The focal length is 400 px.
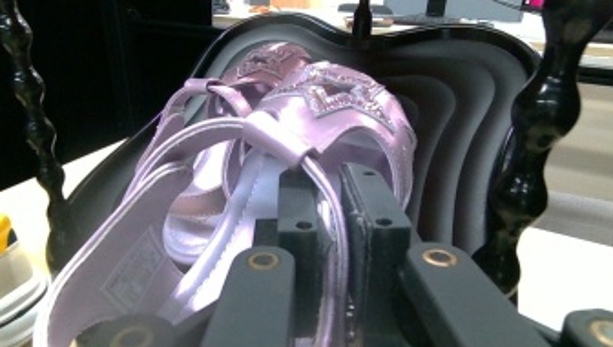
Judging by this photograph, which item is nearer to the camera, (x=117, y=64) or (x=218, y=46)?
(x=218, y=46)

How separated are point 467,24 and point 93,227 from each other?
1.043 feet

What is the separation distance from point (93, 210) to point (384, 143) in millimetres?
230

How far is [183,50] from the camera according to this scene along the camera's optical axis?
4.596 ft

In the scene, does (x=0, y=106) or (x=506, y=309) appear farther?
(x=0, y=106)

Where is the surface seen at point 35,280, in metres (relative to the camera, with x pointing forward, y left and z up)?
(0.302, 0.213, -0.084)

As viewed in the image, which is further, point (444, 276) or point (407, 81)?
point (407, 81)

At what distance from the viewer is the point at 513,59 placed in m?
0.293

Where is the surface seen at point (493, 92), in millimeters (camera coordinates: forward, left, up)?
(282, -131, 57)

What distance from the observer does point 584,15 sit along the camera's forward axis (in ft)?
0.319

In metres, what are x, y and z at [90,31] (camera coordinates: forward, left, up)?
(1.381, 0.774, 0.507)

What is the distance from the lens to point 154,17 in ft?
4.593

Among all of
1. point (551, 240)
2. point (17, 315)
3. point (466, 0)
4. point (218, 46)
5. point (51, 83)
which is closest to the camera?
point (17, 315)

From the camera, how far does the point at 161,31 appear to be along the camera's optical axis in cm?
138.2

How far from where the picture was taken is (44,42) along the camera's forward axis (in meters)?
1.275

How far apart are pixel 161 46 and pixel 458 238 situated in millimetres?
1444

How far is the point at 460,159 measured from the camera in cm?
25.5

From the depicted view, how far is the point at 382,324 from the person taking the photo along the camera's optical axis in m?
0.076

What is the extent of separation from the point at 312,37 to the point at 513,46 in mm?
161

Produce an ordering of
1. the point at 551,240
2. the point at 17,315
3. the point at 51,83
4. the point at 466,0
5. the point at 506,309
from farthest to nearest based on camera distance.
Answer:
the point at 466,0 → the point at 51,83 → the point at 551,240 → the point at 17,315 → the point at 506,309

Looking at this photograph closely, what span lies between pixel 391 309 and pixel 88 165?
0.598m

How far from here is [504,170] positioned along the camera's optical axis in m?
0.122

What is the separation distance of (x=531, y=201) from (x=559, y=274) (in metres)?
0.347
